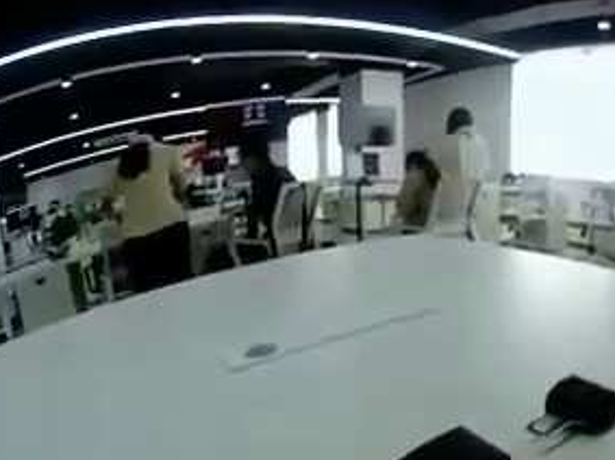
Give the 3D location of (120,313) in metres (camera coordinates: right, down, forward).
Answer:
(-0.352, 0.127, 0.799)

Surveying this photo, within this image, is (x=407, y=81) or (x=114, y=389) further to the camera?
(x=407, y=81)

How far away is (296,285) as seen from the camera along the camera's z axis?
0.792 meters

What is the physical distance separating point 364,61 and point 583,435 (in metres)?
6.068

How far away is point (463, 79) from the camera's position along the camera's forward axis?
17.781ft

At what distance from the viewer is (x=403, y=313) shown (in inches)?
22.99

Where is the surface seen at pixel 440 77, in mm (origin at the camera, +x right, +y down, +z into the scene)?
(1595, -2130, 5789)

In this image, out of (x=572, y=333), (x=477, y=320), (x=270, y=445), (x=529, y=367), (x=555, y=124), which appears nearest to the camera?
(x=270, y=445)

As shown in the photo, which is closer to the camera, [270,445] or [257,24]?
[270,445]

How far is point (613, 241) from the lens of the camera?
9.483ft

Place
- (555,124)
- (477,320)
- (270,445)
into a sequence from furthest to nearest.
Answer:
(555,124) → (477,320) → (270,445)

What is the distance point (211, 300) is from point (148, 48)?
4.516 meters

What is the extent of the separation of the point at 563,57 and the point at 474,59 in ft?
3.933

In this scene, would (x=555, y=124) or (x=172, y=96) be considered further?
(x=172, y=96)

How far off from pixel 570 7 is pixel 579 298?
13.297 feet

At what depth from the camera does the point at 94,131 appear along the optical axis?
6.056 meters

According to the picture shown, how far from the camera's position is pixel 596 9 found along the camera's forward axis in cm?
321.8

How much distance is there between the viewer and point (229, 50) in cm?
494.2

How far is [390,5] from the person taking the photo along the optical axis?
4.228 m

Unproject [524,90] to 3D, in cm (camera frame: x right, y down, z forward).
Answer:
(226.3, -172.7, 465.2)

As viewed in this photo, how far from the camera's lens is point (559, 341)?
1.416 feet

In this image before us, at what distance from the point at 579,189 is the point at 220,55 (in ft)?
13.063

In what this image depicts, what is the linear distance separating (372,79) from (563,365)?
19.277 ft
